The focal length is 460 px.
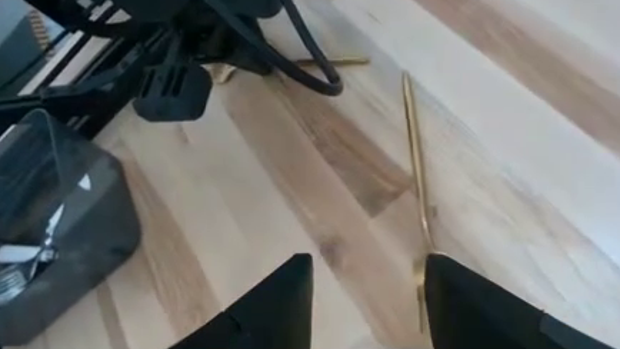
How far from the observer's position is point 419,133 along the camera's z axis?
0.32 meters

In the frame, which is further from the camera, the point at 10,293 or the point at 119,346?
the point at 10,293

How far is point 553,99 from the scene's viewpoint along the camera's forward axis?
0.934 ft

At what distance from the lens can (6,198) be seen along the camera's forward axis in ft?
1.60

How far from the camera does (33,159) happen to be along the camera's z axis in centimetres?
46.9

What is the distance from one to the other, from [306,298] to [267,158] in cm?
29.2

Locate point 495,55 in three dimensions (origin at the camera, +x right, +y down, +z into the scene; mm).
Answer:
(126, -81, 315)

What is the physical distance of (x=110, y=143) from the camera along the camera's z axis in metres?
0.49

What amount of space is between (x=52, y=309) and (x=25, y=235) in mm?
113

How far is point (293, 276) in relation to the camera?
0.298 feet

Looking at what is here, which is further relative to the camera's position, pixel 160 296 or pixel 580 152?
pixel 160 296

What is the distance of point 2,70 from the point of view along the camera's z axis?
8.225 feet

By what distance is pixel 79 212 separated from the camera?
368 millimetres

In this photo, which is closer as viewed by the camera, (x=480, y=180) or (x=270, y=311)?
(x=270, y=311)

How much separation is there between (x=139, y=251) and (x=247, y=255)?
118 mm

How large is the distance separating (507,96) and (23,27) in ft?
9.51

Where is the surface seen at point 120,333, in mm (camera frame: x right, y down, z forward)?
(-157, 133, 387)

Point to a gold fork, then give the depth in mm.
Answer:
(417,173), 310 mm
